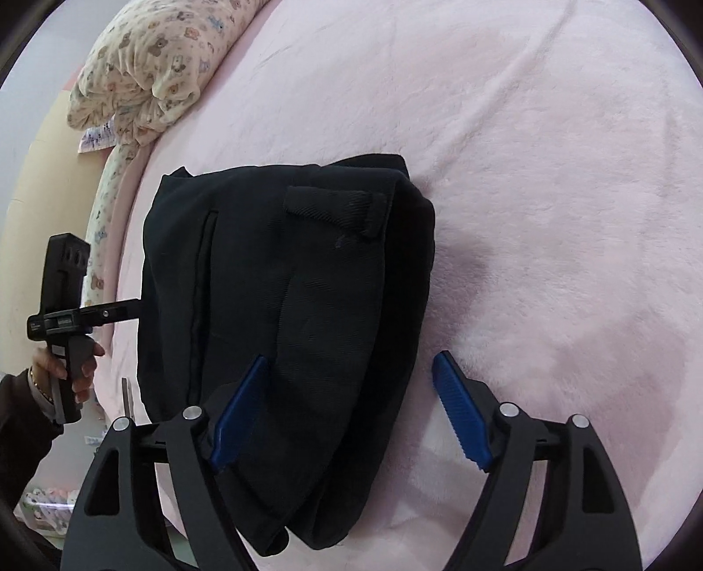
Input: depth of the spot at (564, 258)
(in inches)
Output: ~3.7 in
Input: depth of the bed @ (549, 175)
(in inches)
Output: ~3.9 in
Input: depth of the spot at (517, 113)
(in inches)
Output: ~4.2 in
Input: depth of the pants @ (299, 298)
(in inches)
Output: ~4.4 in
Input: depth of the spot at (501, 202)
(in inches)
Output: ~4.5 in
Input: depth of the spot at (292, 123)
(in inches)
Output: ~7.9 in
